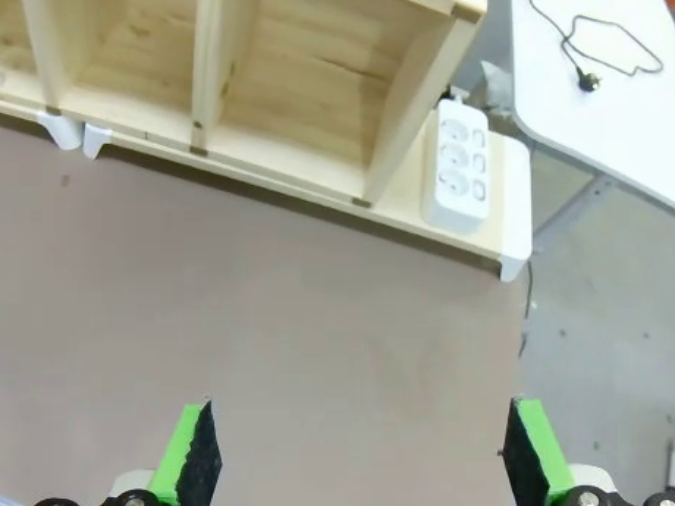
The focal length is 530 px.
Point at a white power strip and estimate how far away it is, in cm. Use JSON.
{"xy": [457, 187], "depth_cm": 59.6}
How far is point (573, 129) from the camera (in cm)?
87.8
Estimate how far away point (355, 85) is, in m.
0.649
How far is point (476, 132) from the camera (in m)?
0.648
